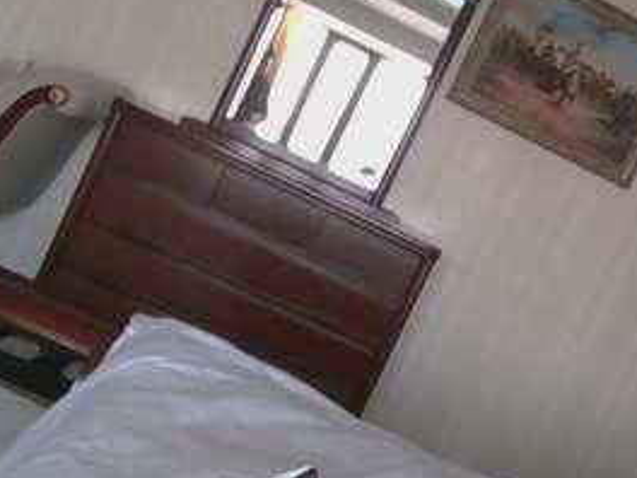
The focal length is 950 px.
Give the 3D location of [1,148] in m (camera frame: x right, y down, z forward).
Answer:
(-0.873, -0.252, 2.863)

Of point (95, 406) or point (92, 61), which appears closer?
point (95, 406)

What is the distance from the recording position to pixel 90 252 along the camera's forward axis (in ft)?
10.232

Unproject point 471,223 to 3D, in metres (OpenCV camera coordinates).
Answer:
(0.569, -0.058, 3.484)

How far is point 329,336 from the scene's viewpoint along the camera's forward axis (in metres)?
3.115

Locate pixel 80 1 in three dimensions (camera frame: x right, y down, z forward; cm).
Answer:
(-79.6, -81.4, 346.7)

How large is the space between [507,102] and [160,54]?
1236 millimetres

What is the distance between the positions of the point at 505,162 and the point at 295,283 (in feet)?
3.072

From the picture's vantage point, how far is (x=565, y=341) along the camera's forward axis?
3.510 metres

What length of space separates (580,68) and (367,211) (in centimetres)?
97.3

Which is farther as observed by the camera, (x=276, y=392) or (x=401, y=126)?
(x=401, y=126)

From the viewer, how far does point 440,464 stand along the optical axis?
5.296ft

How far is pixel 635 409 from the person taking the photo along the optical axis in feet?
11.549

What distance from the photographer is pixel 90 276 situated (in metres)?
3.127

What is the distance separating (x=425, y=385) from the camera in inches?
139.63

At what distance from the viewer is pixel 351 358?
3.120m

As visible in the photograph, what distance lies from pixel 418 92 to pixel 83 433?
2.437 metres

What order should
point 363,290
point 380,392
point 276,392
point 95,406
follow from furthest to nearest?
point 380,392 > point 363,290 > point 276,392 > point 95,406

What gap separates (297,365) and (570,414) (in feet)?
3.692

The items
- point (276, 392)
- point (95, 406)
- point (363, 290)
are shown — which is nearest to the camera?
point (95, 406)

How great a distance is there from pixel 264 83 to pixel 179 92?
0.981ft

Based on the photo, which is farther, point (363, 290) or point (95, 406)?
point (363, 290)

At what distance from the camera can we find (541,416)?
3539mm
